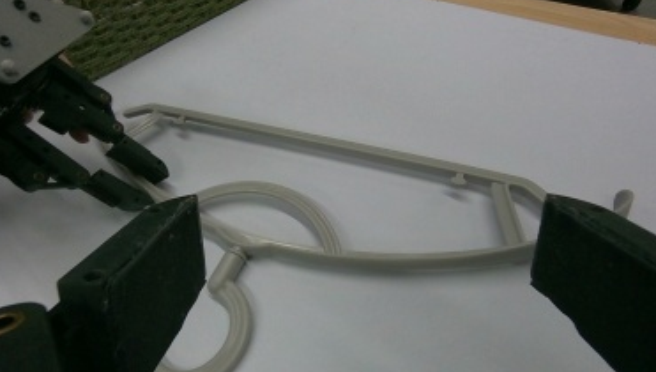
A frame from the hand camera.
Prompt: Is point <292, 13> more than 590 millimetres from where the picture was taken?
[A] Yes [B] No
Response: [B] No

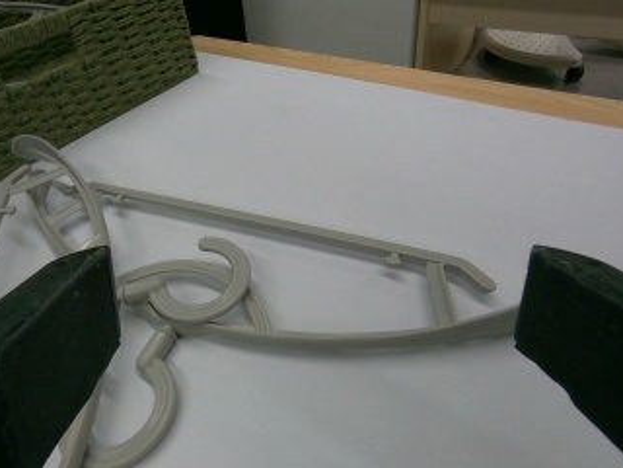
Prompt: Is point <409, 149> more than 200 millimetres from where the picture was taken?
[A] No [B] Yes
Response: [B] Yes

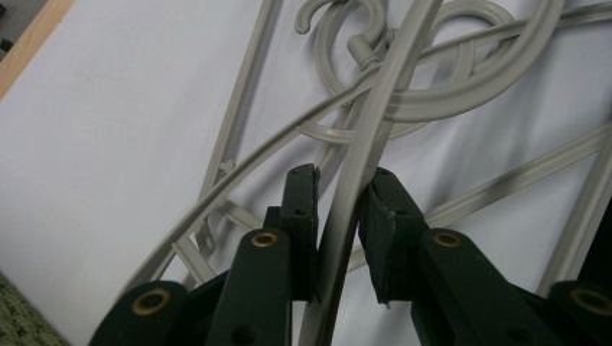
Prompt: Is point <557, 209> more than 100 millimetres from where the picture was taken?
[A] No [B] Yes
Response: [B] Yes

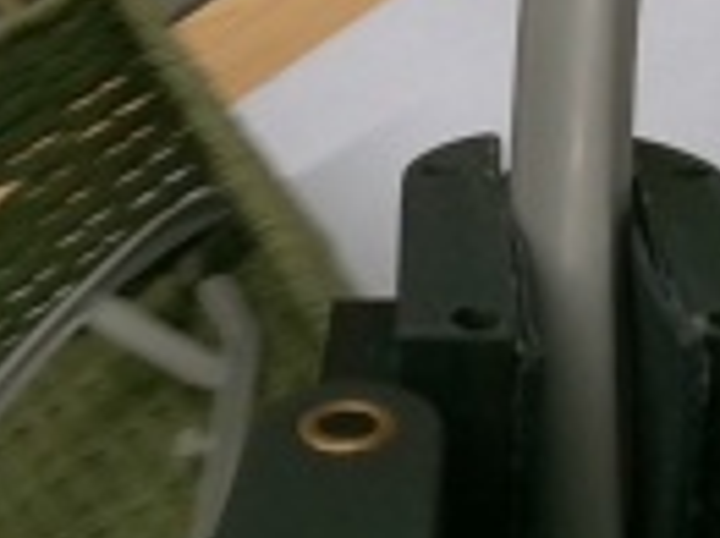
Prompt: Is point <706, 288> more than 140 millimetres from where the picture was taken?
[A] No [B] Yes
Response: [A] No

